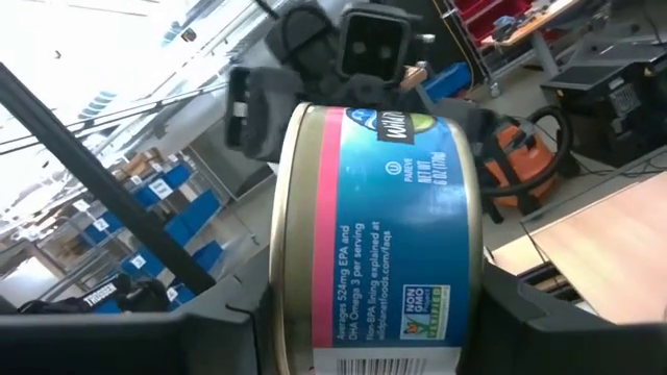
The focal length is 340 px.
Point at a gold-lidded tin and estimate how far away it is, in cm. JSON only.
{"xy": [304, 178], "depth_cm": 7.6}
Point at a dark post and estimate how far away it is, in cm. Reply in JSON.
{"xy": [19, 100], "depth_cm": 49.2}
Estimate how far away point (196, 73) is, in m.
4.60
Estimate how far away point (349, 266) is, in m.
0.07
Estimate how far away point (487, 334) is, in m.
0.07
